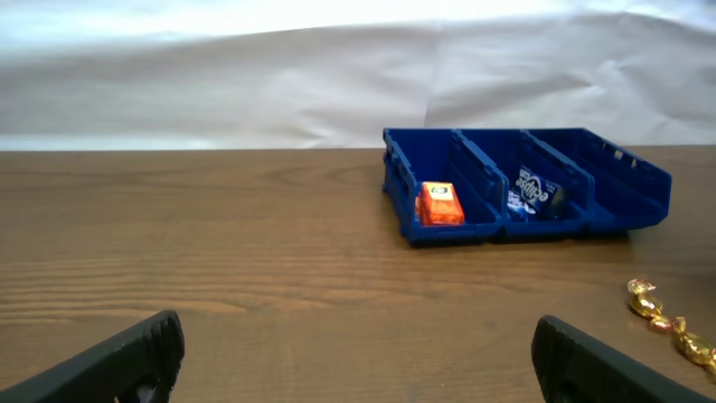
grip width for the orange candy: 45 millimetres
